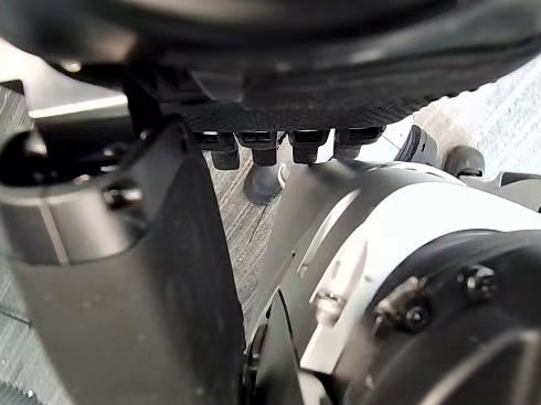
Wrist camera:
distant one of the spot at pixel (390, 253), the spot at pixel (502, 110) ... spot at pixel (502, 110)
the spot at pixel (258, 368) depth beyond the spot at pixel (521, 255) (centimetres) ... 3.2
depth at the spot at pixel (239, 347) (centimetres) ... 7.6
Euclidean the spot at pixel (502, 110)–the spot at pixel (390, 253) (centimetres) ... 61.1
